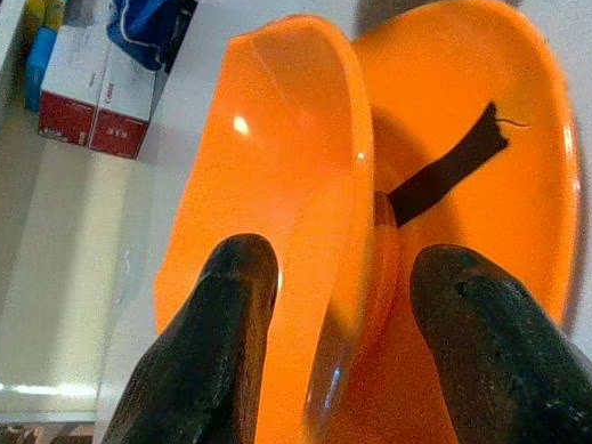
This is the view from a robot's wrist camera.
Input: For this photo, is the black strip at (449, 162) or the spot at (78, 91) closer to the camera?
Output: The black strip at (449, 162)
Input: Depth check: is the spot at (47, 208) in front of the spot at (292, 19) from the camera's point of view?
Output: No
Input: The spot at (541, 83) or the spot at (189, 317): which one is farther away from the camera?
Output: The spot at (541, 83)
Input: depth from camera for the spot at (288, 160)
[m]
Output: Approximately 0.245 metres
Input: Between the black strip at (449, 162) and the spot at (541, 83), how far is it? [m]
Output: Approximately 0.039 metres
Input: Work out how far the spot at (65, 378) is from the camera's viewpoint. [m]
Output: Approximately 0.820 metres
